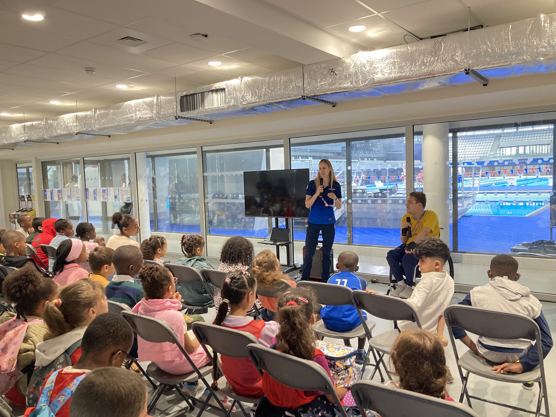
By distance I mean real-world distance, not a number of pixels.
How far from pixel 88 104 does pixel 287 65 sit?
4012mm

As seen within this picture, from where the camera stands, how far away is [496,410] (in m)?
2.61

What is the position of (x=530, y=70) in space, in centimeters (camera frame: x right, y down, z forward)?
(220, -120, 354)

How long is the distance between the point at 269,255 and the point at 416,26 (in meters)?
2.63

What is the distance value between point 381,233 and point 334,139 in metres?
1.61

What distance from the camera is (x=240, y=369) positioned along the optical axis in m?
2.19

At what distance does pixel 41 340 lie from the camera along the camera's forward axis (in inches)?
85.8

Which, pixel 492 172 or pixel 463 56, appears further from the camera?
pixel 492 172

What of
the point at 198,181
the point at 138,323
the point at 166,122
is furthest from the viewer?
the point at 198,181

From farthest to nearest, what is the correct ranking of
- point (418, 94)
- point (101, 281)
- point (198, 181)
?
point (198, 181) → point (418, 94) → point (101, 281)

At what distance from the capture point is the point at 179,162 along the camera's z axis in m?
8.38

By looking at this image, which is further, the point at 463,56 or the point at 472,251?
the point at 472,251

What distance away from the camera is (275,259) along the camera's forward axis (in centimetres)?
314

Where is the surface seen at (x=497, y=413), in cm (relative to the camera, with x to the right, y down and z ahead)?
(139, 130, 257)

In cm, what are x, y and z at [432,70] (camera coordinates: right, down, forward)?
(143, -128, 376)

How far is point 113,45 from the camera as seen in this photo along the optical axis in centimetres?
407

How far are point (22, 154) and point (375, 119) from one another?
973 centimetres

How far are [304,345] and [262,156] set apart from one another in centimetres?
557

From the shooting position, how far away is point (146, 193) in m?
9.02

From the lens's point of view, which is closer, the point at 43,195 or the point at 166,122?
the point at 166,122

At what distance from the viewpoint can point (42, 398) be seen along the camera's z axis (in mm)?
1525

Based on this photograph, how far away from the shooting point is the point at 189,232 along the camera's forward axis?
27.7ft

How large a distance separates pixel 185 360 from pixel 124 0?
2381 millimetres
